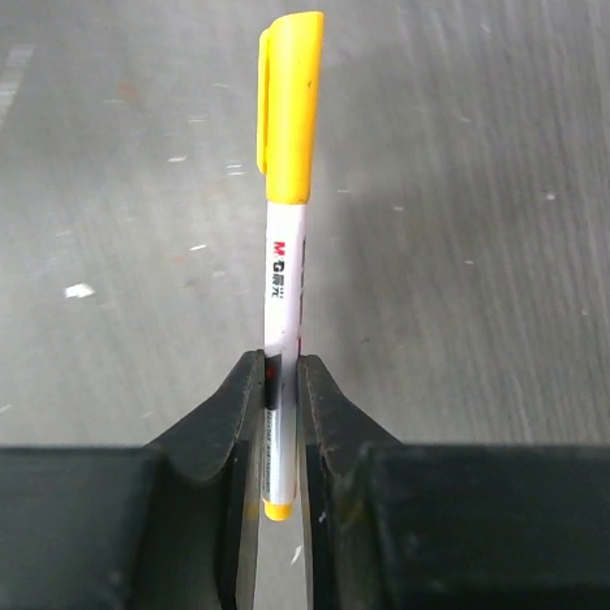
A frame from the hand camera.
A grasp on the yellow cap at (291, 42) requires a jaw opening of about 0.014m.
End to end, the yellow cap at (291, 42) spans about 0.041m.
